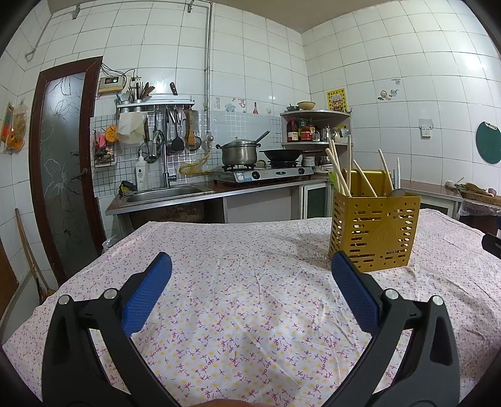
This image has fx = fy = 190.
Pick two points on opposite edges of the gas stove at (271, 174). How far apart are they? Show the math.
True size ≈ 76.3 cm
Edges: (212, 175), (312, 174)
Size in the image = √((312 - 212)² + (175 - 174)²) = 100 px
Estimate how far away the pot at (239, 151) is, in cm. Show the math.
True size ≈ 17.4 cm
Edges: (242, 139), (248, 164)
Size in the image = √((248 - 242)² + (164 - 139)²) = 26 px
Depth = focal length · true size / size in the image = 190 · 17.4 / 26 = 127.2 cm
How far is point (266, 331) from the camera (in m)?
0.18
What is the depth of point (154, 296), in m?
0.08
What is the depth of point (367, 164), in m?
1.65
